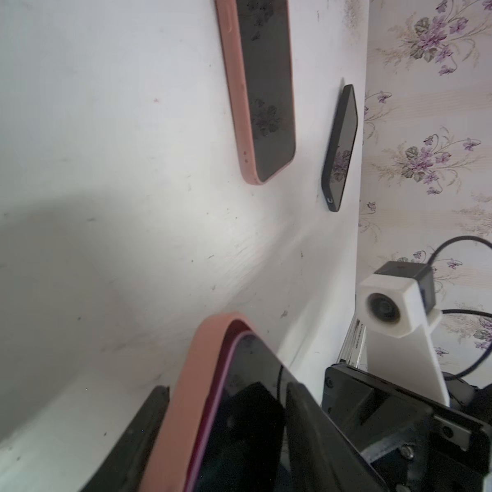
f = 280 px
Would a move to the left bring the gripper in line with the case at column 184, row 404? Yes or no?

yes

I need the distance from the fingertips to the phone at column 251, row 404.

Looks like 1.3 cm.

